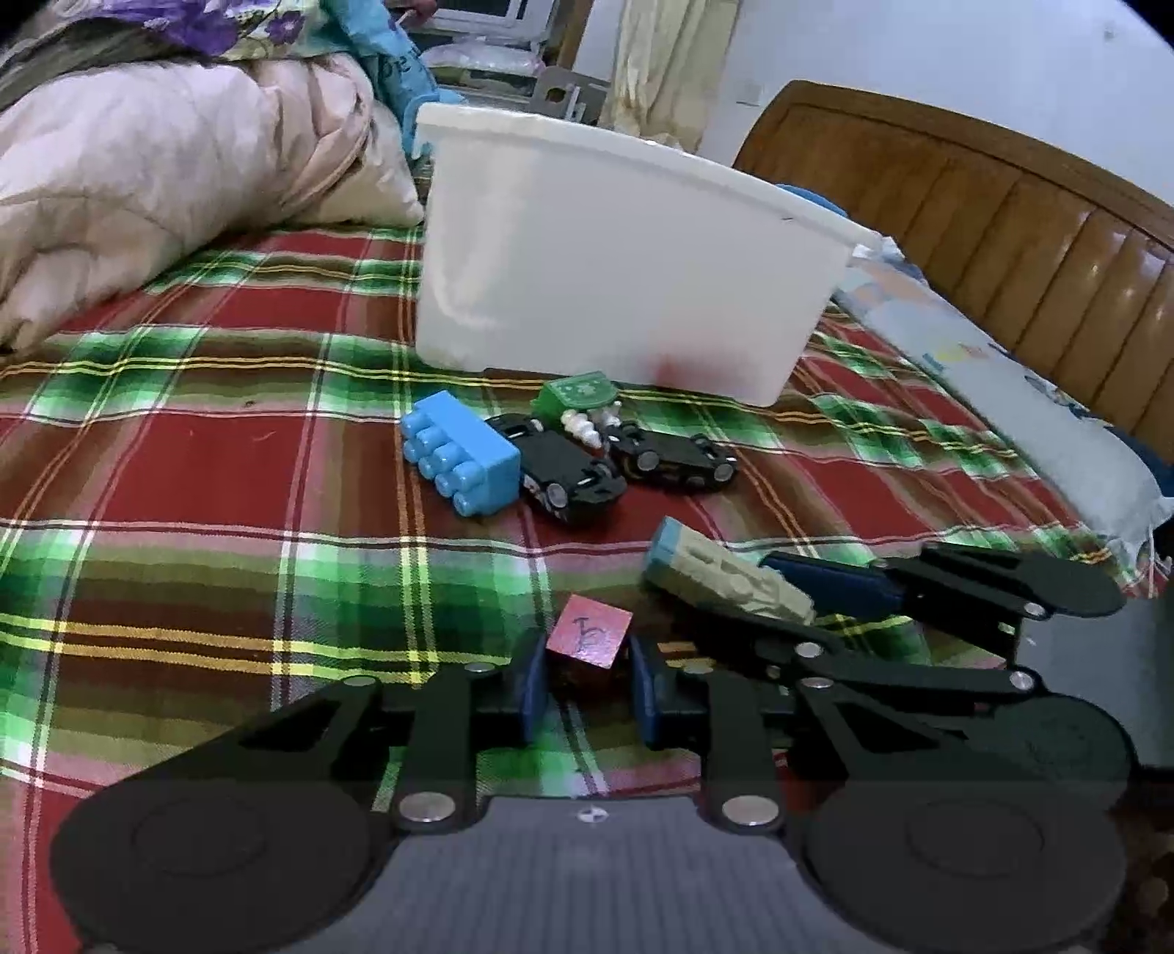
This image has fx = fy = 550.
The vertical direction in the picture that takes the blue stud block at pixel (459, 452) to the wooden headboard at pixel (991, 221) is up.
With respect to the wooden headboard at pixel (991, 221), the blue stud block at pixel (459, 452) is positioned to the left in the frame.
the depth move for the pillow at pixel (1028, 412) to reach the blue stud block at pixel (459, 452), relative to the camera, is closer
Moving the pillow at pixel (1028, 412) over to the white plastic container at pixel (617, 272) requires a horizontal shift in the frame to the left.
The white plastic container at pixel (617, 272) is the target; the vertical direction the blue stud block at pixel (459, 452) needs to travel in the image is up.
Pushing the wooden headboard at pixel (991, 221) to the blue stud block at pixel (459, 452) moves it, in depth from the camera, closer
